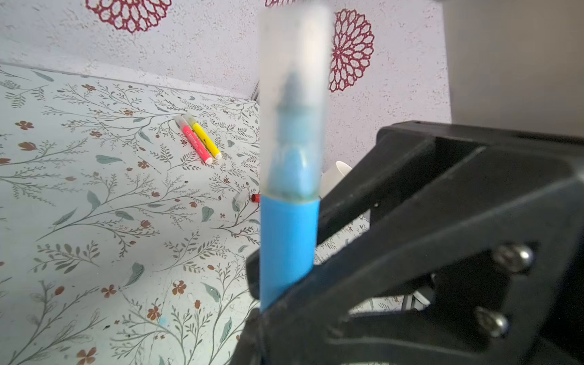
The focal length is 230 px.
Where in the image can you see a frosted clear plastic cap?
(294, 93)

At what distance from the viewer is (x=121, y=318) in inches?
8.70

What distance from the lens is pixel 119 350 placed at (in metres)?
0.205

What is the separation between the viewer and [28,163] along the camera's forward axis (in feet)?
0.881

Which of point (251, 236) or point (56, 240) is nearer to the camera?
point (56, 240)

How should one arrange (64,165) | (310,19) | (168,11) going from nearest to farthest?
(310,19), (64,165), (168,11)

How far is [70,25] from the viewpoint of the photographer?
40.5 centimetres

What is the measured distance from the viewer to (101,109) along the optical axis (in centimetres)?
39.5

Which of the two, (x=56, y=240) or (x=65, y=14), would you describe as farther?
(x=65, y=14)

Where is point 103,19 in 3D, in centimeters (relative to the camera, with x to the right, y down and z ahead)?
(-36.1, -29.1, 43.3)

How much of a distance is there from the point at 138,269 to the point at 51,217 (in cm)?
10.6

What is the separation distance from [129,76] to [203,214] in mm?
384

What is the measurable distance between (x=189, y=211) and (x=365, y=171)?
0.330 meters

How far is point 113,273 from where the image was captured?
0.796 feet

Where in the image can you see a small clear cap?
(238, 199)

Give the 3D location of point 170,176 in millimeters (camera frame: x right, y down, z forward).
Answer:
(-205, -9, 378)

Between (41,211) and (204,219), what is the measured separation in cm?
18.1

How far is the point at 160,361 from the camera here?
216 mm

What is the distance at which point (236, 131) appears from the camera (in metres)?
0.606
